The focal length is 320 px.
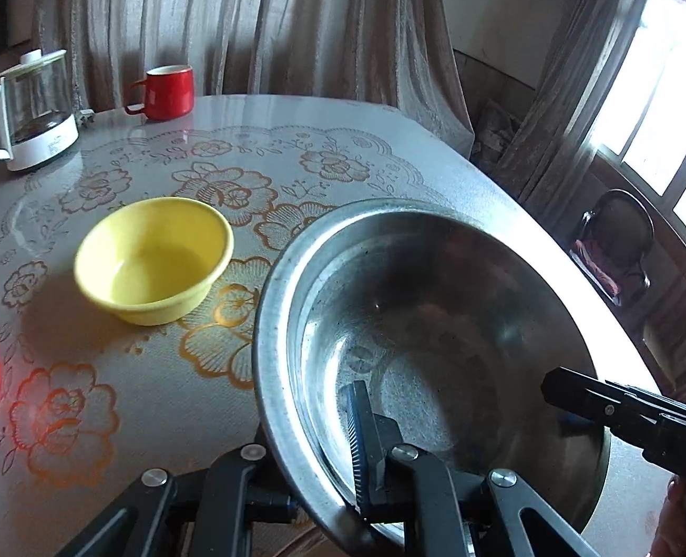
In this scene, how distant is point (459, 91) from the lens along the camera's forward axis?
163.1 cm

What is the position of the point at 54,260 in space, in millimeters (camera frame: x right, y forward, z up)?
(-260, 206, 24)

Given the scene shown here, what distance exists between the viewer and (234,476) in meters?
0.065

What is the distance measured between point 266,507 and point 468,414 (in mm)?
134

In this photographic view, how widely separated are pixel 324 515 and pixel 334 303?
10.3 cm

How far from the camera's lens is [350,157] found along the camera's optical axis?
0.449 m

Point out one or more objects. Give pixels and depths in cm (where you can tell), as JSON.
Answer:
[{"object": "glass kettle", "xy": [32, 112]}, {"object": "yellow bowl", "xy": [155, 259], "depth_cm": 23.2}, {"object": "chair", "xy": [618, 233]}, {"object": "red mug", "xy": [166, 93], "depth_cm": 40.3}, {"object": "large steel bowl", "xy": [434, 338], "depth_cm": 18.1}]

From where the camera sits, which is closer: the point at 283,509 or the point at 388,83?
the point at 283,509

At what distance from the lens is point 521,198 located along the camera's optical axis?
6.864ft

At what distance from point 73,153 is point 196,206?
331mm

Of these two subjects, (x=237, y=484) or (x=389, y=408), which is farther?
(x=389, y=408)

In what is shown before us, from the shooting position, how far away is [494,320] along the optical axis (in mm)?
183

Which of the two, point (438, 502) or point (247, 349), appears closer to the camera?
point (438, 502)

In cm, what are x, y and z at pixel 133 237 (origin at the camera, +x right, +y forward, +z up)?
(-16.7, 21.9, 3.6)

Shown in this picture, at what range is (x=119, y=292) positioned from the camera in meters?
0.202

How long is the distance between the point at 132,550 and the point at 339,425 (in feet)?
0.363

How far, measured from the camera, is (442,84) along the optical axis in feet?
5.337

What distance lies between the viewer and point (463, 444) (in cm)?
14.9
